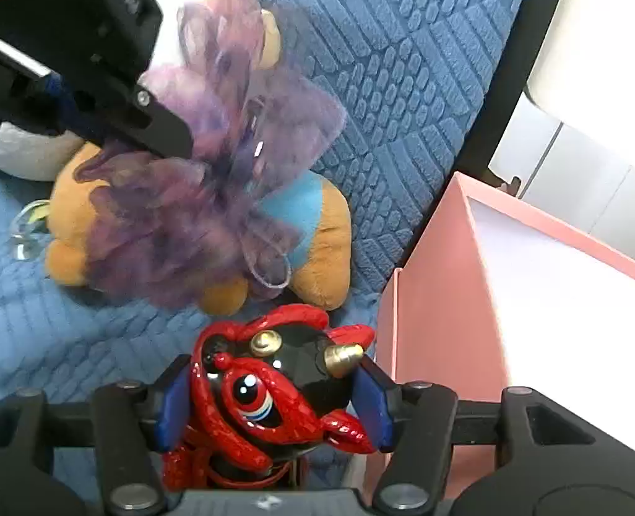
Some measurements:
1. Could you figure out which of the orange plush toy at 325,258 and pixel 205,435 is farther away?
the orange plush toy at 325,258
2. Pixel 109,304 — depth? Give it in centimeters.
roughly 26.3 cm
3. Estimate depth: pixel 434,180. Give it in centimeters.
roughly 28.9 cm
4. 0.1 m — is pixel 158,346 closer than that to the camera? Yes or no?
no
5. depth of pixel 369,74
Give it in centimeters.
roughly 28.0 cm
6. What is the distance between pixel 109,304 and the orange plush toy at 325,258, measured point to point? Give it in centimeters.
roughly 13.5 cm
